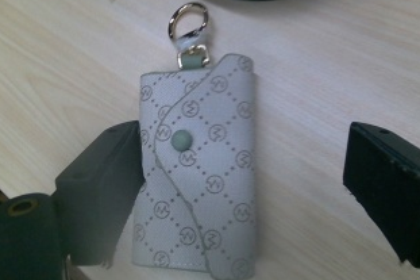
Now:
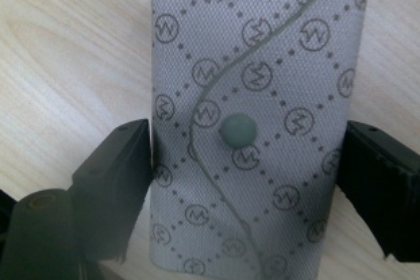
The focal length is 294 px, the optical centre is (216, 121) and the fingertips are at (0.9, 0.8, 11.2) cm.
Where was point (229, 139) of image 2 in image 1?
[176, 146]
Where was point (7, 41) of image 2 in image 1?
[59, 117]
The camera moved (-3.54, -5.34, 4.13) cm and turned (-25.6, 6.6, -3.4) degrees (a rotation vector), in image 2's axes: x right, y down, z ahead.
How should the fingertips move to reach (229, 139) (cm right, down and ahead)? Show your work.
Match in image 1: (176, 146)
Lens distortion: small
Corrected for the turn = (176, 146) rotated by (25.6, -6.6, 3.4) degrees = (139, 5)
Parallax in y = 5 - 139 = -134 px
Pixels from centre = 5 - 121 = -116 px
Depth = (focal length · move down - pixels from centre · move ahead) / parallax = (294 · (-5.34) - (-116) · 4.13) / (-134) = (-1569.96 - (-479.08)) / (-134) = -1090.88 / (-134) = 8.1 cm
Right of the camera = (x - centre x) · depth / focal length = (229 - 216) · 8.1 / 294 = 0.4 cm
Down from the camera = (y - centre y) · depth / focal length = (139 - 121) · 8.1 / 294 = 0.5 cm
From the fingertips = (right, down, depth) - fingertips = (0.4, 0.5, 8.1) - (0.9, 0.8, 11.2) = (-0.5, -0.3, -3.1) cm
Between the fingers? maybe
